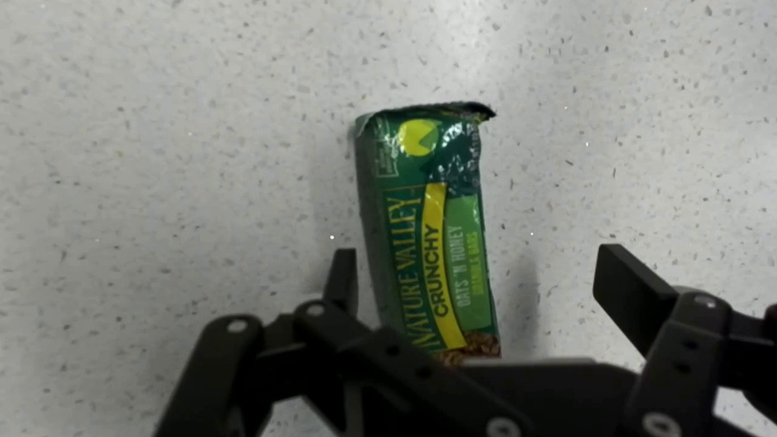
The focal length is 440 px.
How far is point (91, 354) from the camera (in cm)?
17.7
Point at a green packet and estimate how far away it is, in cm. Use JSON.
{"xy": [416, 140], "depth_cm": 15.6}
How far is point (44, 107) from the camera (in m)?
0.161
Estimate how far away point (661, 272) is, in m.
0.205
